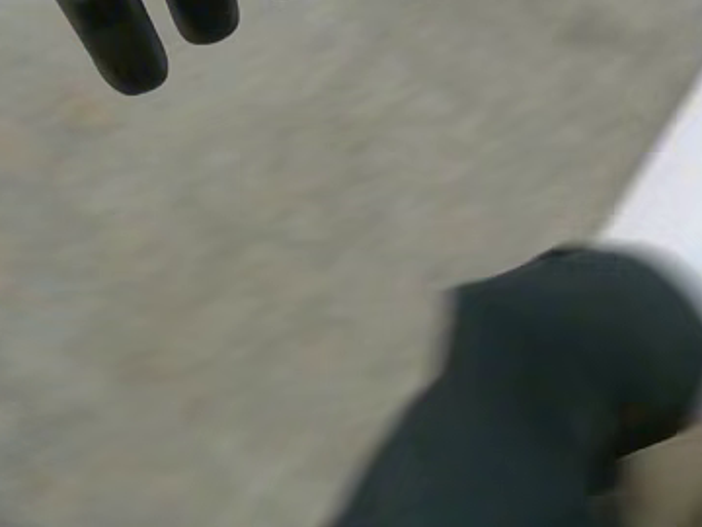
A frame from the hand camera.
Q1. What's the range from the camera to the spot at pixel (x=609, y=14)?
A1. about 61.3cm

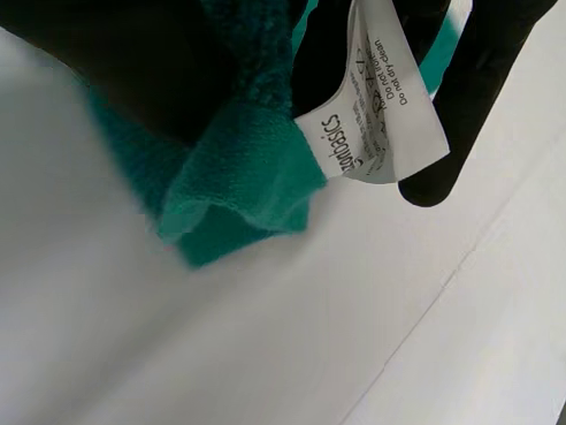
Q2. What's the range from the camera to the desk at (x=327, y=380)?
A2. about 20.0cm

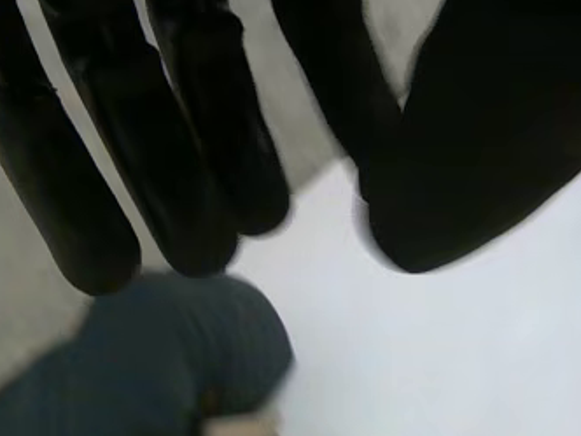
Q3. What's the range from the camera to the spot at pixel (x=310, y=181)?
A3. about 74.2cm

